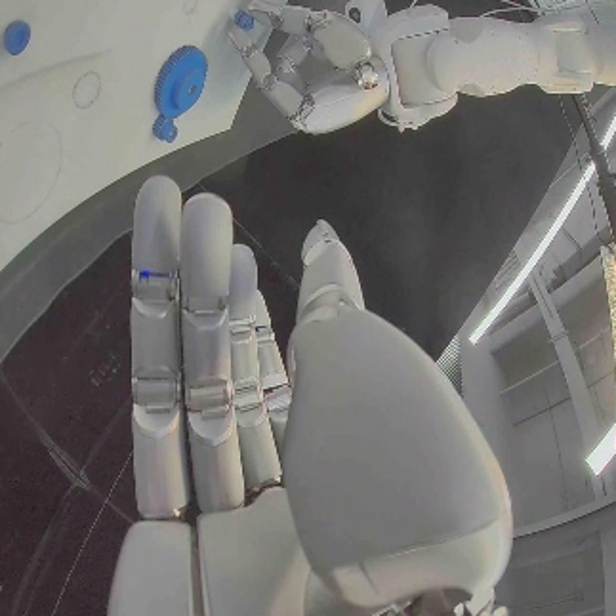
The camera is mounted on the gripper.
I'd like the distance from the camera to point (506, 361). (in millimeters) Answer in JSON.
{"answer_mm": 2335}
Checking: how far is point (128, 466) from my camera right now? (in millimeters) Answer in JSON.
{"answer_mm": 575}
what's the real distance point (271, 126) to point (489, 359)
(in millimeters) Answer in JSON.
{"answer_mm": 2650}
Please report how much more distance separates the camera from point (487, 212) than from point (143, 151). (in millimeters) Answer in JSON.
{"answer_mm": 676}
From where this photo was taken, how far away is point (271, 126)? (in millimeters) Answer in JSON.
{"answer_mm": 536}
For this image, determine the depth of point (489, 359). (in millimeters) Answer in JSON.
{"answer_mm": 2201}
